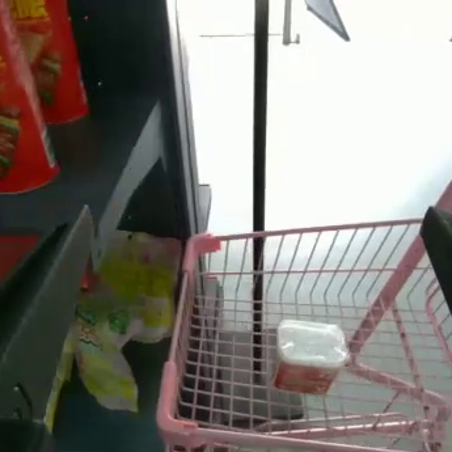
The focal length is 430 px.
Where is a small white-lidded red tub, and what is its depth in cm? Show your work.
Pixel: (309, 357)
Opposite edges: (276, 355), (347, 359)
Span in pixels = √((347 - 276)² + (359 - 355)²) = 71 px
Actual span ≈ 8.7 cm
Distance = focal length · actual span / span in pixels = 430 · 8.7 / 71 = 52.7 cm
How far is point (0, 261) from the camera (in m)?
0.323
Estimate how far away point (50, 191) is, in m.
0.367
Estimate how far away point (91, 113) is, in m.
0.498
